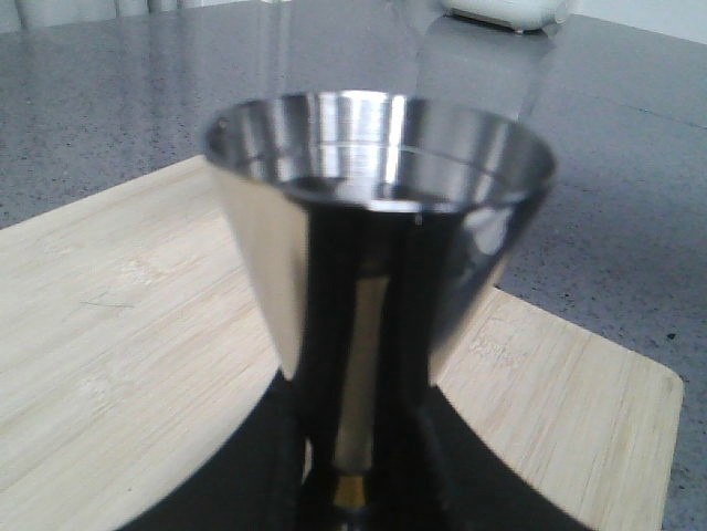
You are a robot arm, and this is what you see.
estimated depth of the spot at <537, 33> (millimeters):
883
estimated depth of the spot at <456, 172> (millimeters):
122
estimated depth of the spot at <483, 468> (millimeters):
72
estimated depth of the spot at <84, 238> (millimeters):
252
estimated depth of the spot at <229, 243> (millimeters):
265
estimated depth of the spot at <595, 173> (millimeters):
441
